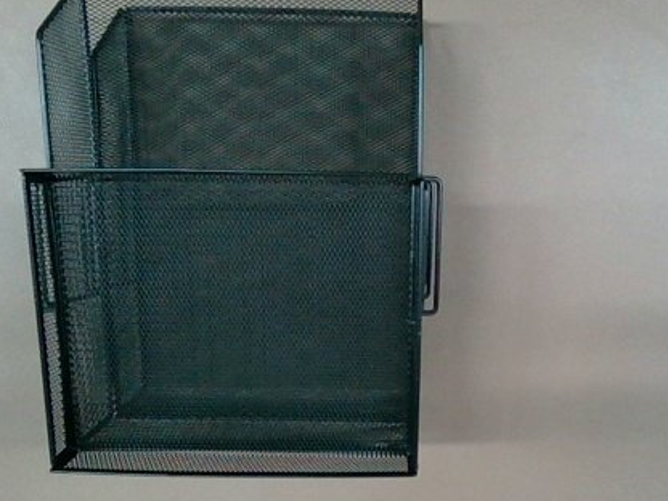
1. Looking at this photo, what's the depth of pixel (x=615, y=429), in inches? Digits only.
21.2
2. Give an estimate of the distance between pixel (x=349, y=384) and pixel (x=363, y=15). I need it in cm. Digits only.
31.3
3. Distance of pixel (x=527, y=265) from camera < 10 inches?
No
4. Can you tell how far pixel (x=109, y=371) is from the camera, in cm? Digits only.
51.6
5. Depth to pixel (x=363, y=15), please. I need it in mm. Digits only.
523
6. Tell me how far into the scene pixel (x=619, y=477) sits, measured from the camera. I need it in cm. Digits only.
54.3
